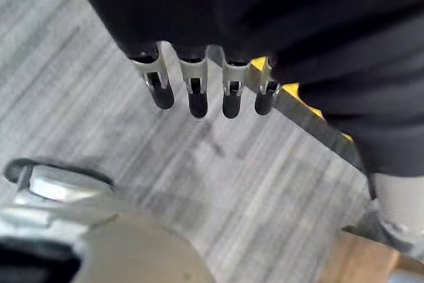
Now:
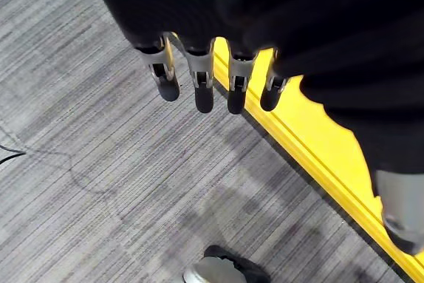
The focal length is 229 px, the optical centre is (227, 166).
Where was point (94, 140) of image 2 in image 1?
[30, 85]
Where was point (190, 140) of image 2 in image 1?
hidden
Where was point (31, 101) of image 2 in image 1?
out of view
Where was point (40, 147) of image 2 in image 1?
out of view
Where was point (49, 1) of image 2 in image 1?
out of view
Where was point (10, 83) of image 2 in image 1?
out of view
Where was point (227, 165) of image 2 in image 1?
hidden
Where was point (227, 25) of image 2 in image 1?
on the gripper
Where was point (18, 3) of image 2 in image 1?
out of view
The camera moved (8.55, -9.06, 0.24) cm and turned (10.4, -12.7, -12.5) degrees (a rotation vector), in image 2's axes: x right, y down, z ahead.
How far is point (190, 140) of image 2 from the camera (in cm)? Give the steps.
In image 1: hidden, so can't triangulate
Estimated depth: about 65.4 cm
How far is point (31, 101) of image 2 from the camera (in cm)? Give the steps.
In image 1: out of view, so can't triangulate
Estimated depth: about 64.4 cm
